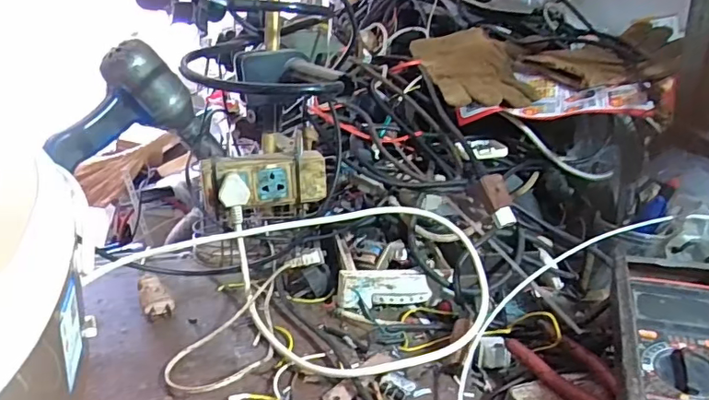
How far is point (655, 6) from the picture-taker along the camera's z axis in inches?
37.30

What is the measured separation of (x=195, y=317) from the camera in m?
0.551

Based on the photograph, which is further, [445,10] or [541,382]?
[445,10]

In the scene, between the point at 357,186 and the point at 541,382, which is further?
the point at 357,186

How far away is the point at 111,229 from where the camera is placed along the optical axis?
2.186 metres

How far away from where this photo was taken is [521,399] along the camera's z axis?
447 mm

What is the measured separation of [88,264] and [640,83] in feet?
2.376

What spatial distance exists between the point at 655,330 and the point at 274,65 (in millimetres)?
440

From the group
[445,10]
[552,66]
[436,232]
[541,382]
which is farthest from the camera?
[445,10]

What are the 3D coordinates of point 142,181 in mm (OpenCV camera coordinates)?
(-823, -73, 2079)

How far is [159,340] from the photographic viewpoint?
514 millimetres

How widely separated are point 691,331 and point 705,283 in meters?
0.082

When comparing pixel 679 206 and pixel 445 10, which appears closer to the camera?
pixel 679 206

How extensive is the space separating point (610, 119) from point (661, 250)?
227 mm

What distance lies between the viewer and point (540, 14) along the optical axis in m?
1.041

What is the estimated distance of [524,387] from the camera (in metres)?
0.464

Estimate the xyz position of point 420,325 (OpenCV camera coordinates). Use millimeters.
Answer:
(70, 133, 567)

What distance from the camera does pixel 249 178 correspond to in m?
0.579

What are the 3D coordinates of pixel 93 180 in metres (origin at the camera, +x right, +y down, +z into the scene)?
(-1.040, -0.079, 2.136)

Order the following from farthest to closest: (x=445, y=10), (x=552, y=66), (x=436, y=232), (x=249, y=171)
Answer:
1. (x=445, y=10)
2. (x=552, y=66)
3. (x=436, y=232)
4. (x=249, y=171)

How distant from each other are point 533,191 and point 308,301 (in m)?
0.386

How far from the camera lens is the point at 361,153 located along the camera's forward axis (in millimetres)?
665

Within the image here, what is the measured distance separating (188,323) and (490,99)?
1.620ft
